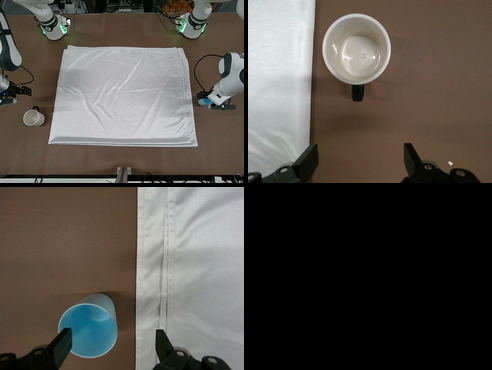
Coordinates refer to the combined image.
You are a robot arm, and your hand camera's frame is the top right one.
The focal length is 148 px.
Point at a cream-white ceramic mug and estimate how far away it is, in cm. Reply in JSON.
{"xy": [356, 49], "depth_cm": 28.3}
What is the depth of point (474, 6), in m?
0.27
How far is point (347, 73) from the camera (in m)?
0.28
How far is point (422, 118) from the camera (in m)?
0.30
